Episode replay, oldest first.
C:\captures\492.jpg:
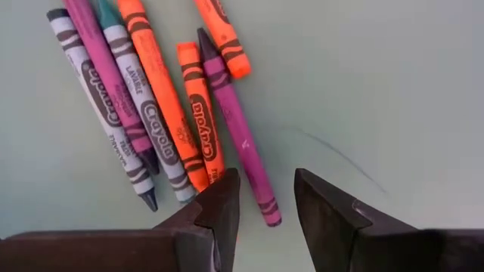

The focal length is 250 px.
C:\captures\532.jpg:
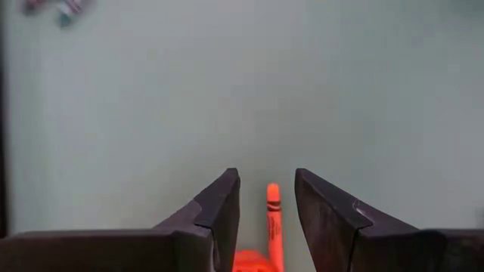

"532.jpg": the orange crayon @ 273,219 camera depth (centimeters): 14
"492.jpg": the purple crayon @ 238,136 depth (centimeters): 10
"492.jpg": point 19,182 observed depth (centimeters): 10
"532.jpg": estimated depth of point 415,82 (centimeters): 14
